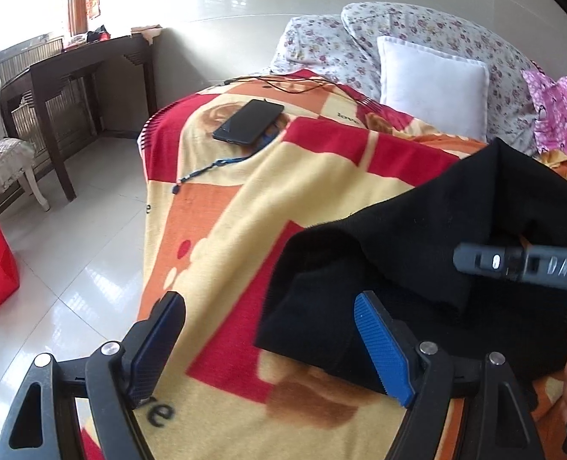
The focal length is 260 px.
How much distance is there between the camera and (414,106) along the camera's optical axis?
0.634m

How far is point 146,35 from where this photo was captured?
1.100m

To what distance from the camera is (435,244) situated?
0.191 metres

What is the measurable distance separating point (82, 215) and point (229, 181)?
42.98 inches

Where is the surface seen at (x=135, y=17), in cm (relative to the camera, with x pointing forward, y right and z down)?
(111.9, -96.9, -143.2)

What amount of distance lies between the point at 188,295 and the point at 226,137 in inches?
12.02

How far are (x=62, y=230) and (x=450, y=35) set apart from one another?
1.833 m

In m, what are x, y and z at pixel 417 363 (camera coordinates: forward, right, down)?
(0.069, 0.043, 0.043)

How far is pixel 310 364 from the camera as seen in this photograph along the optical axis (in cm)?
14.4

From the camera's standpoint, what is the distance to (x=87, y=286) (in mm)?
752

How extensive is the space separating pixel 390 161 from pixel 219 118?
12.97 inches

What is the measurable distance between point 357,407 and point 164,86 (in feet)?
6.052

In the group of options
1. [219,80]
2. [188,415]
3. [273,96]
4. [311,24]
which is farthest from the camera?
[219,80]

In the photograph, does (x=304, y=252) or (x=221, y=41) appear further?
(x=221, y=41)

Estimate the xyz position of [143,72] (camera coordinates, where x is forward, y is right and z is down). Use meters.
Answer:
(1.314, -0.898, -1.027)

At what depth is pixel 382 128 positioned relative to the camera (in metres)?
0.636

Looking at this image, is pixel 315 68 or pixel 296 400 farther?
pixel 315 68

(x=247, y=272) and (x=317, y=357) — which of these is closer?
(x=317, y=357)

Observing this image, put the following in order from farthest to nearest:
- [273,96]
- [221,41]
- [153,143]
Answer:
[221,41]
[273,96]
[153,143]

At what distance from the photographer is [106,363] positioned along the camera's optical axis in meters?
0.058

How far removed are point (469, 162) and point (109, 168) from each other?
5.677 feet

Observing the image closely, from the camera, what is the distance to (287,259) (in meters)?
0.187

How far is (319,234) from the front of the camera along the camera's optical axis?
0.192m
